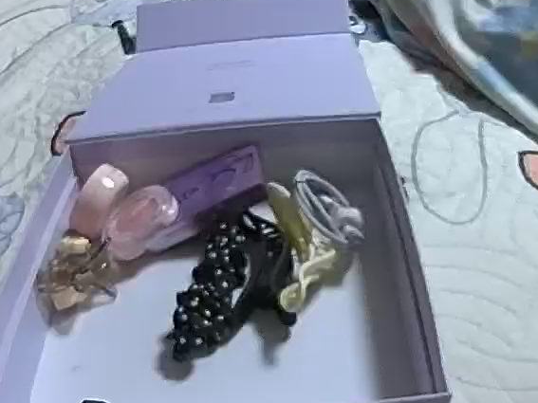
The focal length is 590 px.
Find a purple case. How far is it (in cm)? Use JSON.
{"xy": [230, 179], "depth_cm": 36.5}
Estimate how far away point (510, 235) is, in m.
0.387
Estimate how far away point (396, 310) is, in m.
0.333
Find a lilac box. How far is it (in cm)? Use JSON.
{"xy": [261, 89], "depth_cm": 42.6}
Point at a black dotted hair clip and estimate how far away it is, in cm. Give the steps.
Position in the image: (240, 273)
Endpoints: (177, 298), (291, 261)
Size in pixels = sqrt((291 - 177)^2 + (298 - 261)^2) = 120 px
Actual size ≈ 6.9 cm
Distance = focal length * actual size / size in pixels = 590 * 6.9 / 120 = 33.9 cm
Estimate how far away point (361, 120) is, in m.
0.389
